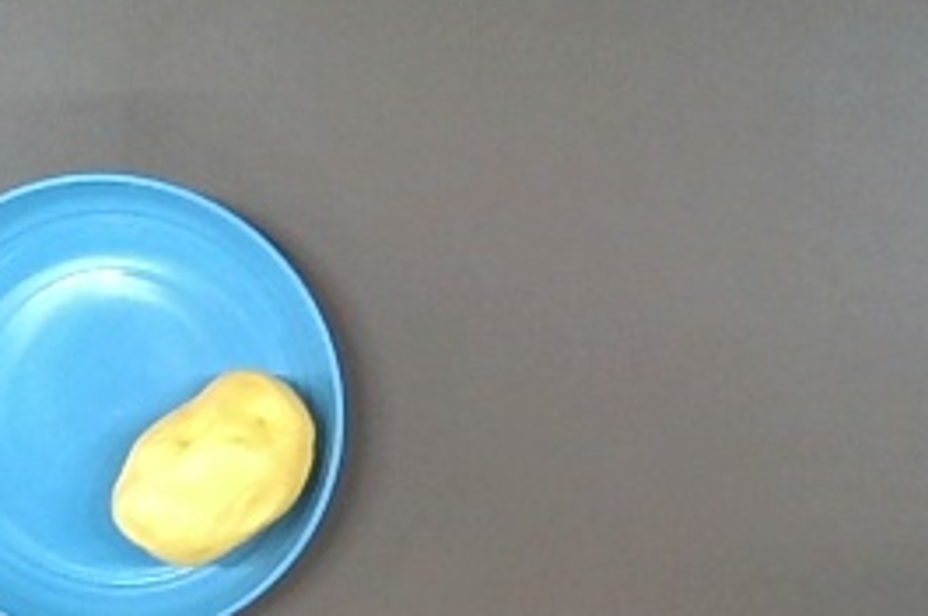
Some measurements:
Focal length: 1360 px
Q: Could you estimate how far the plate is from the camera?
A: 22.9 inches.
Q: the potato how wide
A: 2.4 inches.
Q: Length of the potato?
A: 3.5 inches.
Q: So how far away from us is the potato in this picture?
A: 21.3 inches.
